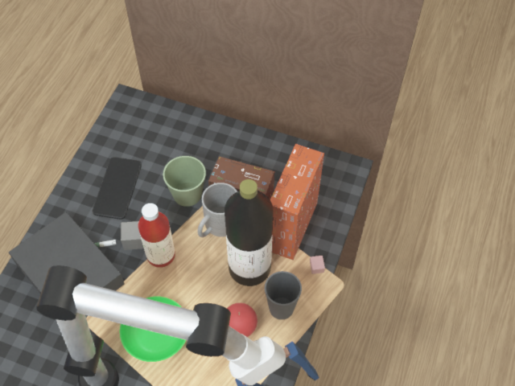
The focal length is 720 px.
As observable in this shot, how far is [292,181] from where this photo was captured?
1.370 metres

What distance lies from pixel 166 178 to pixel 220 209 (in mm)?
132

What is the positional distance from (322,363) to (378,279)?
0.340m

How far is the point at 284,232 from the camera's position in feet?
4.617

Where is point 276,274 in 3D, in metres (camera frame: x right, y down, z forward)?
(0.036, 0.156, 1.373)

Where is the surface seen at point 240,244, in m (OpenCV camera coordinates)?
(-0.032, 0.095, 1.315)

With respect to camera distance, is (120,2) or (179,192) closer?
(179,192)

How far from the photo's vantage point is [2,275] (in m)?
1.476

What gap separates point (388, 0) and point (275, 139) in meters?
0.426

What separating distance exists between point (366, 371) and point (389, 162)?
2.549ft

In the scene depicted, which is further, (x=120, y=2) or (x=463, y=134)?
(x=120, y=2)

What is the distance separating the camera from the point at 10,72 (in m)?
2.784

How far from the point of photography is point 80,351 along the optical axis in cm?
115.7

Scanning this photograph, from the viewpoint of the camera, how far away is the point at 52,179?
2526 millimetres

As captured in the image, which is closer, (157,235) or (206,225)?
(157,235)

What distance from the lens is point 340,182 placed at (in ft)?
5.239

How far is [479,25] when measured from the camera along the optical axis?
2.922 meters
